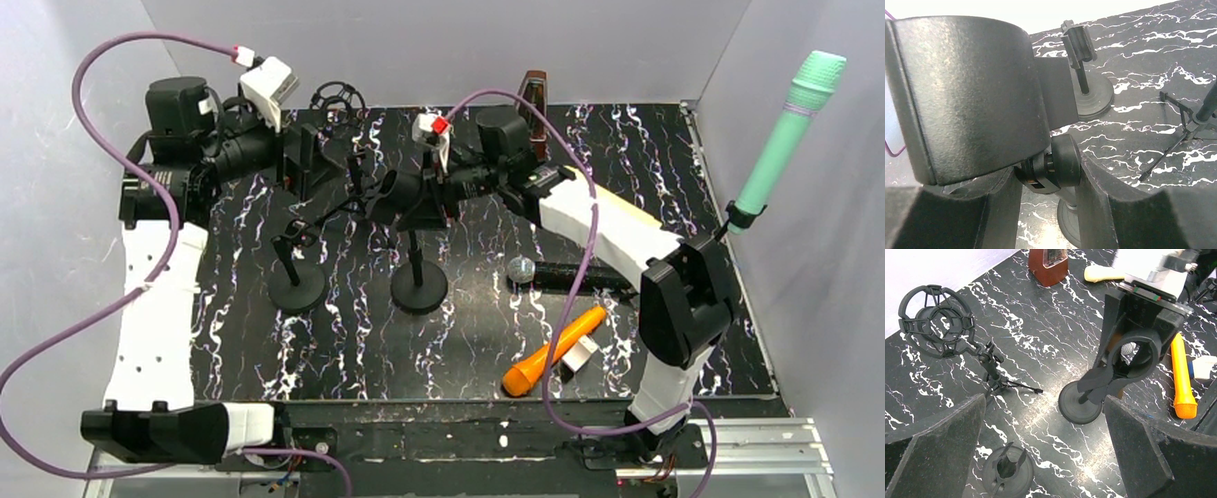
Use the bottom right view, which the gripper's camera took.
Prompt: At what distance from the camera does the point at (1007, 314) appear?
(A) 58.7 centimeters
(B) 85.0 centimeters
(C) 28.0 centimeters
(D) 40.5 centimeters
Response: A

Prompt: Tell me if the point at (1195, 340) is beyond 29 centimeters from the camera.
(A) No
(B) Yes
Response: B

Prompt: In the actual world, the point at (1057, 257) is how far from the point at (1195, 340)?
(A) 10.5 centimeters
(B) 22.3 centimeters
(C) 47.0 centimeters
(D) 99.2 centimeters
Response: C

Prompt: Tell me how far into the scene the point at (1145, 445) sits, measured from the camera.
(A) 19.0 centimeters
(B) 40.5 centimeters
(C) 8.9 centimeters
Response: C

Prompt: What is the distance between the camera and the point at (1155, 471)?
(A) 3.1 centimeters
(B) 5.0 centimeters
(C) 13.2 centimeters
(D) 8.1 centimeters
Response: D

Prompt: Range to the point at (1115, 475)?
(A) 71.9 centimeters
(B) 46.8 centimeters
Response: B

